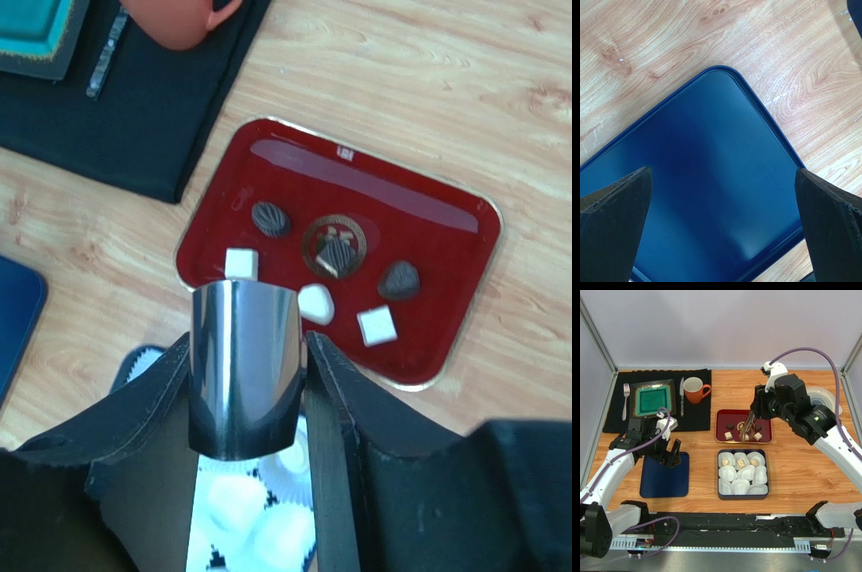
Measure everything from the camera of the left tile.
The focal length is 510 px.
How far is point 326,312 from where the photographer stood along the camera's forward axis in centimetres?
41.9

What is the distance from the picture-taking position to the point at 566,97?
0.443 m

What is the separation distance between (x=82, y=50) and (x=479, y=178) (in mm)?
392

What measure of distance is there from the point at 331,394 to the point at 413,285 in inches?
13.08

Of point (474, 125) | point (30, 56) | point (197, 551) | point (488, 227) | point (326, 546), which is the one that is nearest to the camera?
point (326, 546)

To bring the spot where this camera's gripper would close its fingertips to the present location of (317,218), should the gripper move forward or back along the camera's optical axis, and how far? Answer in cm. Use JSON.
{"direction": "forward", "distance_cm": 29.5}

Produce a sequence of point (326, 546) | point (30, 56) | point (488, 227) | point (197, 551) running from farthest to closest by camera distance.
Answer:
point (30, 56) → point (488, 227) → point (197, 551) → point (326, 546)

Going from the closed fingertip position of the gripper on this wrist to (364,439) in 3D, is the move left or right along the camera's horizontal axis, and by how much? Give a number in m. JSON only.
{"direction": "right", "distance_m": 0.022}

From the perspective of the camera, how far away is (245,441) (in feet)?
0.368

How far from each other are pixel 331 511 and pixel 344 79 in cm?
43.6

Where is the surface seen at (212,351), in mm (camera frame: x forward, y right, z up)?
(114, -17, -15)

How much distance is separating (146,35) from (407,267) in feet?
1.092

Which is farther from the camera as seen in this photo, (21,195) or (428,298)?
(21,195)

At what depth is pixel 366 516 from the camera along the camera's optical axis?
0.222 feet

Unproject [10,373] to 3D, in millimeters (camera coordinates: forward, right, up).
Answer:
(446, -249, -79)

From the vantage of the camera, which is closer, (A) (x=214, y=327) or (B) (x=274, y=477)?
(A) (x=214, y=327)

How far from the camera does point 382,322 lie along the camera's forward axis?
0.411m

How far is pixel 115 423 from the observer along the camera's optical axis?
0.265 ft

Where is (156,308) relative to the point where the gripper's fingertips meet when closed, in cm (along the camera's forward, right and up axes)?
(30.1, -10.5, -0.3)

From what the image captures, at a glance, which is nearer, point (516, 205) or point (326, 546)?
point (326, 546)

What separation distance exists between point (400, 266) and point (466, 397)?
11.5 centimetres

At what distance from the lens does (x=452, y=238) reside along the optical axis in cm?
43.0

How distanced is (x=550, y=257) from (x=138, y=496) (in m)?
0.424

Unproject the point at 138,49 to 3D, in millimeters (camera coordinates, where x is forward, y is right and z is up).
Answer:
(485, -144, 230)

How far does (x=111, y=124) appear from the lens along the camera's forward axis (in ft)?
1.549

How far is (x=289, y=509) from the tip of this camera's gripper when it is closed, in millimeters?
272

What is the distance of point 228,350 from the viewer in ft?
0.371
